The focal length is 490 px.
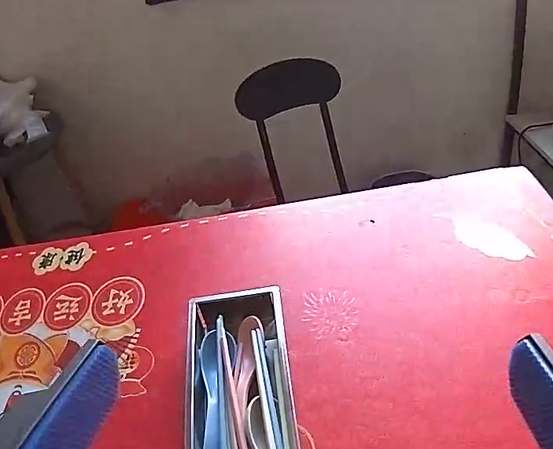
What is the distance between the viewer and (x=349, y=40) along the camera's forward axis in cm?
126.7

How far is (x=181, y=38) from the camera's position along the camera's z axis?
122.6cm

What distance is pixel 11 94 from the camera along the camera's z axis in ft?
3.752

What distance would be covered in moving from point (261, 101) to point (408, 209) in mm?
538

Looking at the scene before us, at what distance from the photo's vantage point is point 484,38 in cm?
128.4

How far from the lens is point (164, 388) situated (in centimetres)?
48.0

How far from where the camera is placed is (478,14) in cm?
123.5

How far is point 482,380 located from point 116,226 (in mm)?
1212

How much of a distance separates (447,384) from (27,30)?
1.331 meters

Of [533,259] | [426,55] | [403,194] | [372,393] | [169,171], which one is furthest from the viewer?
[169,171]

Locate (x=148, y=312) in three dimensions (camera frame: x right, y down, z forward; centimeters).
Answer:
(-15.6, 10.7, 56.9)

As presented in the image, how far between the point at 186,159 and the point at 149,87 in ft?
0.819

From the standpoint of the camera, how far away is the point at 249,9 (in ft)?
3.909

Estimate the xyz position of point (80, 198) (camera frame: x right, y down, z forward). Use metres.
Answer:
(-0.632, -0.078, 1.471)

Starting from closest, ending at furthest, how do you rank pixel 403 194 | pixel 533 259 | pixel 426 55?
pixel 533 259 < pixel 403 194 < pixel 426 55

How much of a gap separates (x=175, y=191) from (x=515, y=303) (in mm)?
1148

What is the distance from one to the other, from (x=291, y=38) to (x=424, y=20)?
385mm

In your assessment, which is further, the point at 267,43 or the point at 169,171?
the point at 169,171

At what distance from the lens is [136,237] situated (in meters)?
0.684

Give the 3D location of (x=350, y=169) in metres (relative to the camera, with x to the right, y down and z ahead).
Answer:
(0.236, -0.176, 1.532)

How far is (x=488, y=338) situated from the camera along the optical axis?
46.6 cm

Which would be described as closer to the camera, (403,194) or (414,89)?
(403,194)

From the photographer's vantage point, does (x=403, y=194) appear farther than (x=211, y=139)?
No
